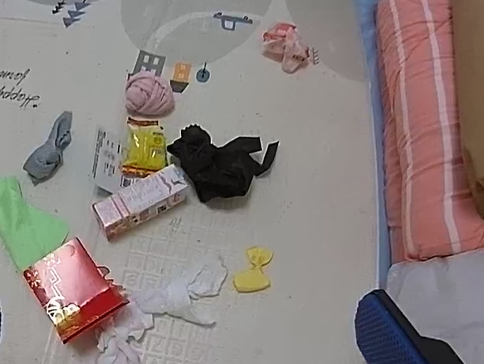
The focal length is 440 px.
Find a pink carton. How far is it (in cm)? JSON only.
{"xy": [139, 202], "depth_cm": 54.7}
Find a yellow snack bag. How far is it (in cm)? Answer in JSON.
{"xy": [143, 147], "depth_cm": 61.3}
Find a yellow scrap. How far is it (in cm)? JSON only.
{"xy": [255, 270], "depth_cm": 55.2}
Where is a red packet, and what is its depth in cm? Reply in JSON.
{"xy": [76, 289], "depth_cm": 52.7}
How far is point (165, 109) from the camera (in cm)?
65.8
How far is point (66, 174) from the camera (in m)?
0.62
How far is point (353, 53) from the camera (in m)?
0.76
